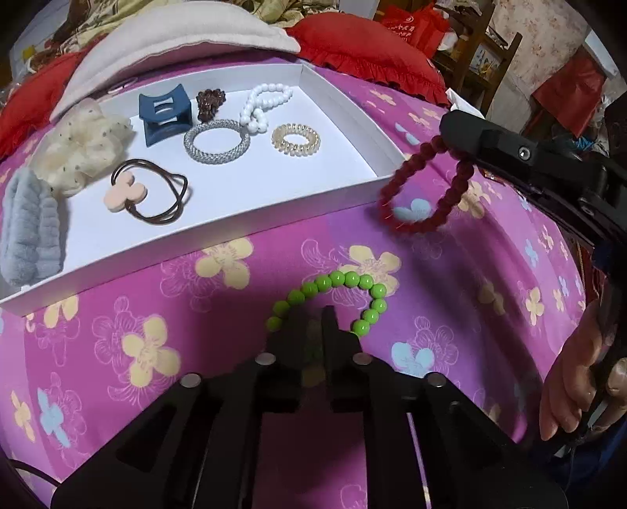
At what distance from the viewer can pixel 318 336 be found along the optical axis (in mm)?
126

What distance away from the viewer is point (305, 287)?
136 mm

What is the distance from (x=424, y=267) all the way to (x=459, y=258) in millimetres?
43

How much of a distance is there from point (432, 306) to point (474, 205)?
0.483 ft

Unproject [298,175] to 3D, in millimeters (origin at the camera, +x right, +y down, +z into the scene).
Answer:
(-9, -61, 176)

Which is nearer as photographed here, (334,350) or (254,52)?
(334,350)

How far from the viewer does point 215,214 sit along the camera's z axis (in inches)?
5.74

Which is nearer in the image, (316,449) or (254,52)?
(316,449)

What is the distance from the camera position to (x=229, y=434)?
4.6 cm

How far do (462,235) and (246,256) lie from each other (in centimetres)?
18.3

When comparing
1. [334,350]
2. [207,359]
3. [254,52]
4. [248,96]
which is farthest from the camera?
[254,52]

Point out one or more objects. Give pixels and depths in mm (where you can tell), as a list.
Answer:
- green bracelet (345,279)
- coil ring (296,154)
- red bracelet (457,187)
- silver ring (216,158)
- sheet (156,352): 103 mm

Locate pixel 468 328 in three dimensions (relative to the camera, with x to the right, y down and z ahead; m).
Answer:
(0.117, 0.053, 0.145)

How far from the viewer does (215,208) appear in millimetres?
148

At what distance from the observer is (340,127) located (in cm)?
21.7

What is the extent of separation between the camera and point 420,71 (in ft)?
1.04

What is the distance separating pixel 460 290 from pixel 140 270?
0.22 meters

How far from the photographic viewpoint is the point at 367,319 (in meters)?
0.13
